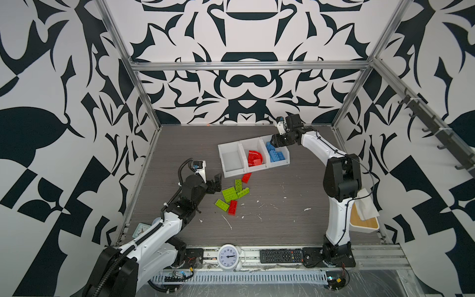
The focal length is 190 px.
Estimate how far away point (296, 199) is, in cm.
94.8
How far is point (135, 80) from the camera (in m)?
1.001
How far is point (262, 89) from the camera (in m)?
1.087
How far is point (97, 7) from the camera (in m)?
0.748
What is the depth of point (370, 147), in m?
0.965
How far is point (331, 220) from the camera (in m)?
0.648
